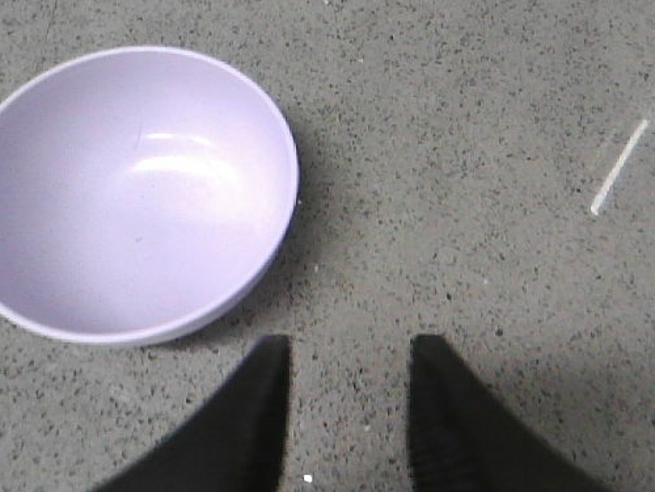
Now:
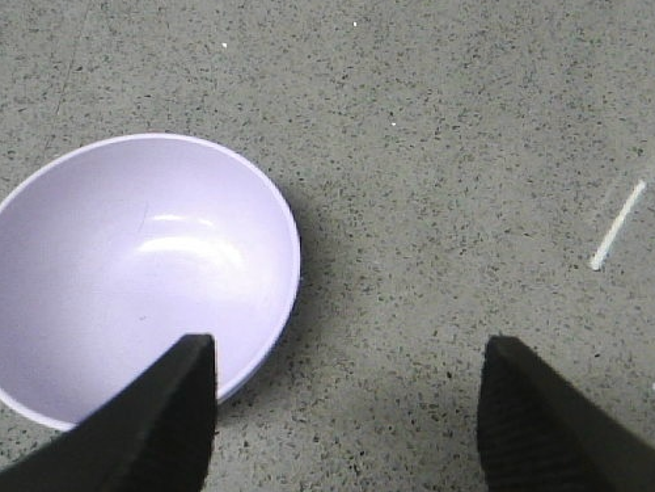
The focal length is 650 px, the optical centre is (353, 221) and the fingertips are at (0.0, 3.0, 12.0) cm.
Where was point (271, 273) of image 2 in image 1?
[270, 195]
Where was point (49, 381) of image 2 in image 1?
[44, 296]
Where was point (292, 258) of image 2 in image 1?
[290, 181]
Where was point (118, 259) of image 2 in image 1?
[113, 178]
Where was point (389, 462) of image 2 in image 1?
[388, 380]
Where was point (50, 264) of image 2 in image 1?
[42, 182]
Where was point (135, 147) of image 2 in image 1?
[128, 64]
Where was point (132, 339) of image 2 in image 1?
[129, 260]
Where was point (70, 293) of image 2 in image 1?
[63, 212]
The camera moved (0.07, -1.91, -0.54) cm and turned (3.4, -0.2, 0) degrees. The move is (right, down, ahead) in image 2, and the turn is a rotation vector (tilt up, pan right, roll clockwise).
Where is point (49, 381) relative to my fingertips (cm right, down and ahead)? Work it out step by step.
Match in image 1: (44, 296)
Lens distortion: small
Without the rotation = (44, 296) rotated by (-3.4, 0.2, 0) degrees = (44, 335)
Parallax in y = 335 - 381 = -46 px
Pixels from centre = 335 - 221 = 114 px
Depth = (focal length · move down - pixels from centre · move ahead) / parallax = (650 · (-1.91) - 114 · (-0.54)) / (-46) = (-1241.5 - (-61.56)) / (-46) = -1179.94 / (-46) = 25.7 cm
Right of the camera ≈ -11.9 cm
Down from the camera ≈ 6.2 cm
From the fingertips = (right, down, depth) - fingertips = (-11.9, 6.2, 25.7) - (0.0, 3.0, 12.0) = (-11.9, 3.2, 13.7) cm
Between the fingers? no
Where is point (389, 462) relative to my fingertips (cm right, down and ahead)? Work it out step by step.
Match in image 1: (388, 380)
Lens distortion: small
Without the rotation = (388, 380) rotated by (-3.4, 0.2, 0) degrees = (391, 422)
Parallax in y = 422 - 462 = -40 px
Pixels from centre = 422 - 221 = 201 px
Depth = (focal length · move down - pixels from centre · move ahead) / parallax = (650 · (-1.91) - 201 · (-0.54)) / (-40) = (-1241.5 - (-108.54)) / (-40) = -1132.96 / (-40) = 28.3 cm
Right of the camera = (x - centre x) · depth / focal length = (389 - 353) · 28.3 / 650 = 1.6 cm
Down from the camera = (y - centre y) · depth / focal length = (462 - 221) · 28.3 / 650 = 10.5 cm
From the fingertips = (right, down, depth) - fingertips = (1.6, 10.5, 28.3) - (0.0, 3.0, 12.0) = (1.6, 7.5, 16.3) cm
Between the fingers? no
